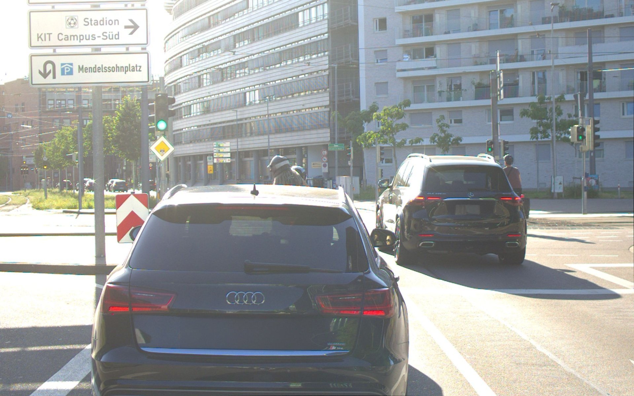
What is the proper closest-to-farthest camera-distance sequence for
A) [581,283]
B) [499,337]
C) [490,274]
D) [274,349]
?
1. [274,349]
2. [499,337]
3. [581,283]
4. [490,274]

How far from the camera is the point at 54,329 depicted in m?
11.2

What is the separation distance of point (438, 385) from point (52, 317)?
520 centimetres

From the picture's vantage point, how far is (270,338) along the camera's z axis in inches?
235

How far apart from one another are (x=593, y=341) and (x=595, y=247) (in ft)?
38.5

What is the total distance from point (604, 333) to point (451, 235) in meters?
6.02

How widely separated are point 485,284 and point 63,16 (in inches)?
325

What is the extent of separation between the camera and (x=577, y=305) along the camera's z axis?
13.1 m

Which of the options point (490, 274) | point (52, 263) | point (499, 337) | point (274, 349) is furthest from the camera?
point (52, 263)

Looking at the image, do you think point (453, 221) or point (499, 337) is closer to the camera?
point (499, 337)

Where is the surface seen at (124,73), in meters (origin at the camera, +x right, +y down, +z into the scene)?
(-3.11, -1.96, 18.50)

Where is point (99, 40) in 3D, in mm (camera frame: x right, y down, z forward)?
(-3518, -2497, 18518)

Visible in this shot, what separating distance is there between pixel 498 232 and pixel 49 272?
7.02 meters

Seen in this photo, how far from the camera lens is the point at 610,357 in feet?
30.9

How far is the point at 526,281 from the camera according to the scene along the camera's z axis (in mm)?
15717

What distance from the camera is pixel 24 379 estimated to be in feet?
27.6

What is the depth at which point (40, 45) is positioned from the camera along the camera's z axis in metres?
18.5

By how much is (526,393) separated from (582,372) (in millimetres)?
1007

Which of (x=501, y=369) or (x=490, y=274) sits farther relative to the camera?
(x=490, y=274)

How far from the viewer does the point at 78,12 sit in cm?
1848

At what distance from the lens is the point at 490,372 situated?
29.0ft

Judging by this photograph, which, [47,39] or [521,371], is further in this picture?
[47,39]

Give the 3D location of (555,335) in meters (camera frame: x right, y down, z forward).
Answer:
(2.27, 1.33, 10.66)
